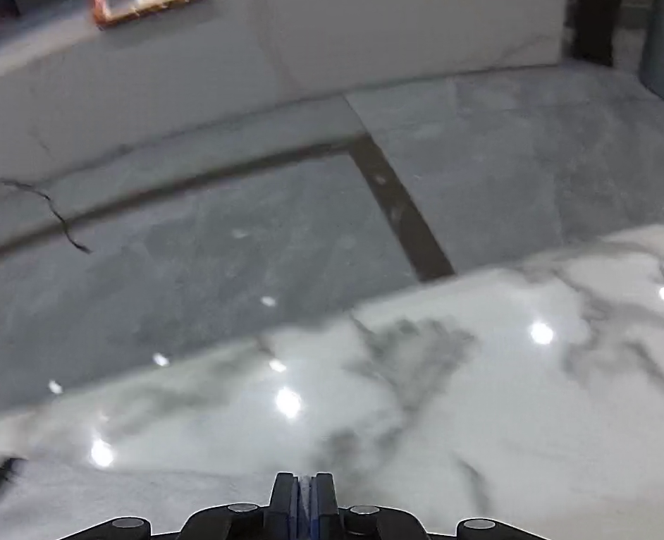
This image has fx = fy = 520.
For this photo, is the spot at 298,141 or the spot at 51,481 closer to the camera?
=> spot at 51,481
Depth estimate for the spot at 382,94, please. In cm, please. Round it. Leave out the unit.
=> 115
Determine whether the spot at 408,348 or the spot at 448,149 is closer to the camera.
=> spot at 408,348
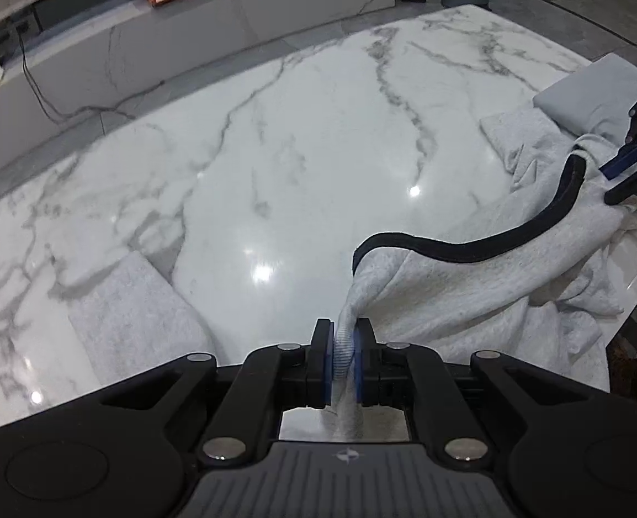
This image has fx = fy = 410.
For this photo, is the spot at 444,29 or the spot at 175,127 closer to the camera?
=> spot at 175,127
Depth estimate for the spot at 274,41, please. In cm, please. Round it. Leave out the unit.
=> 145
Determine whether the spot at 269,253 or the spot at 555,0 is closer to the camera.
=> spot at 269,253
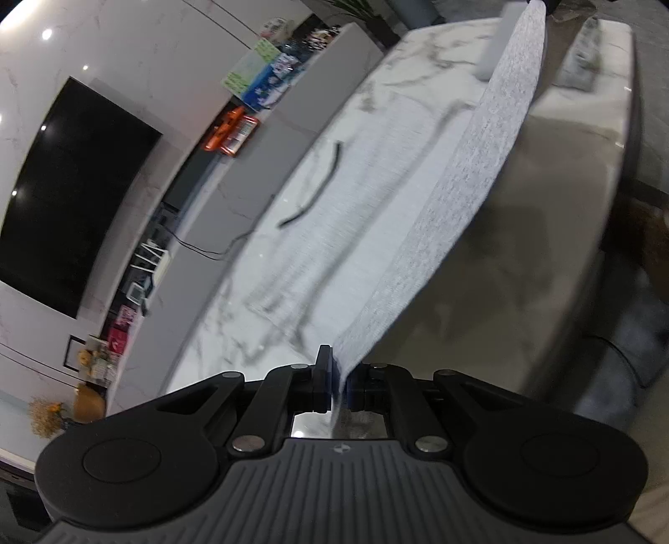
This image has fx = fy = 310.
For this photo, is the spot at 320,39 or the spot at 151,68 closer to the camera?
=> spot at 151,68
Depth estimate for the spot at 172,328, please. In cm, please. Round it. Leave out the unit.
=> 152
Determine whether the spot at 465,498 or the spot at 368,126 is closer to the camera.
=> spot at 465,498
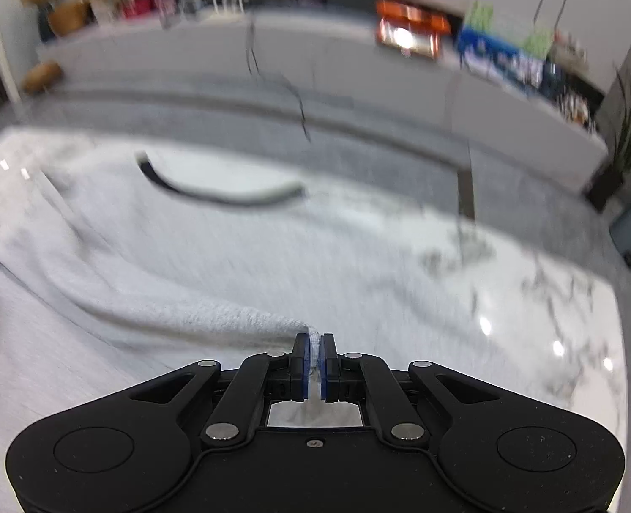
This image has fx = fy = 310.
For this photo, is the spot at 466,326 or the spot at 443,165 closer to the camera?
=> spot at 466,326
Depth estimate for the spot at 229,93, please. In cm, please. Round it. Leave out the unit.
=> 113
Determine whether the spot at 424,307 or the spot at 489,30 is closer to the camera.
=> spot at 424,307
